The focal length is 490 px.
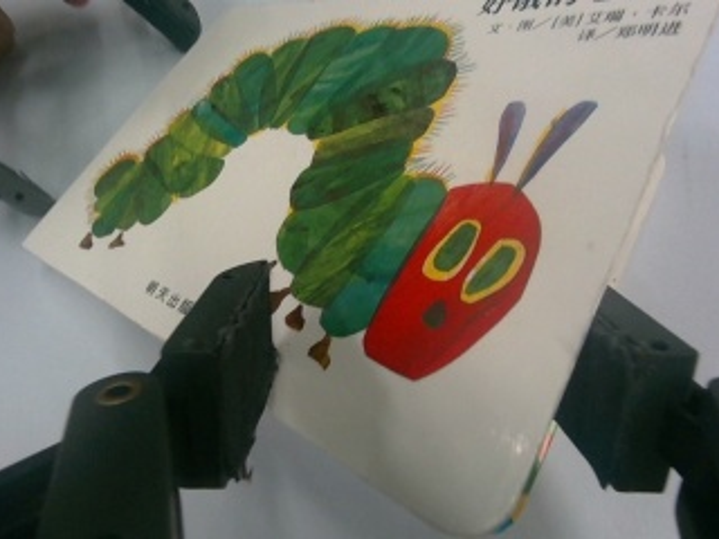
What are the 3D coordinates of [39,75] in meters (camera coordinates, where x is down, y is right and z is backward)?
(-0.093, -0.153, -0.231)

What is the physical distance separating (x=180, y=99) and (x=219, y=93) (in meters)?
0.02

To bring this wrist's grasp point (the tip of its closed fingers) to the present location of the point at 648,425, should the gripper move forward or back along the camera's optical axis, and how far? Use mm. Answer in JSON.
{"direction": "back", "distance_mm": 43}

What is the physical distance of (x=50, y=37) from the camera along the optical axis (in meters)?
0.24

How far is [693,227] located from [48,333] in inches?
8.30

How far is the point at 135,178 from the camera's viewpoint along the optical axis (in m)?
0.17

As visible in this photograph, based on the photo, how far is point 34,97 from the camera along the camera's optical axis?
0.22 metres

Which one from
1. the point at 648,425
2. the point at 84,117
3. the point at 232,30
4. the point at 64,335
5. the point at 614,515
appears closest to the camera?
the point at 648,425

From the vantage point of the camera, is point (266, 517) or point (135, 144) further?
point (135, 144)

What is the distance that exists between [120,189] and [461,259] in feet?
0.43

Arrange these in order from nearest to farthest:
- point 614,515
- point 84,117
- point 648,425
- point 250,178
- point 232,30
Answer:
1. point 648,425
2. point 614,515
3. point 250,178
4. point 232,30
5. point 84,117

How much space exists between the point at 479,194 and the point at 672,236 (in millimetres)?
88

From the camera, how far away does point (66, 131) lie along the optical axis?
211 millimetres

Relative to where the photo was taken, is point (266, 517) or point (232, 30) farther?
point (232, 30)

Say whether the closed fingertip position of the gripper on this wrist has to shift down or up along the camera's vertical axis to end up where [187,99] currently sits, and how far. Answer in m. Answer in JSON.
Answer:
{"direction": "up", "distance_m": 0.069}

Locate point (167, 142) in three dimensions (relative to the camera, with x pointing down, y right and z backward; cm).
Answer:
(-4.5, -6.8, -17.1)

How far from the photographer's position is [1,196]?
0.559 ft

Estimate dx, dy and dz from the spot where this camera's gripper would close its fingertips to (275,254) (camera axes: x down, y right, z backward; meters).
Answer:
(-0.010, -0.028, -0.003)

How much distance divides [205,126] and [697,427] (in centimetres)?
15.9

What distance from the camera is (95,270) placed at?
0.503 ft

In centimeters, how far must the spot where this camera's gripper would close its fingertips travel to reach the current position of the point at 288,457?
5.9

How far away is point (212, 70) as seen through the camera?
18.1 centimetres

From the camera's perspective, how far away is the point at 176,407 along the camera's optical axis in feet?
0.23

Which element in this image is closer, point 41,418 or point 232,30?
point 41,418

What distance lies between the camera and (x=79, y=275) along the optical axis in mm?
155

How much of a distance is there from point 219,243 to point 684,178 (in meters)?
0.14

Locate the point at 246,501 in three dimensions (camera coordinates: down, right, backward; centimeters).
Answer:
(6.4, -3.1, -13.3)
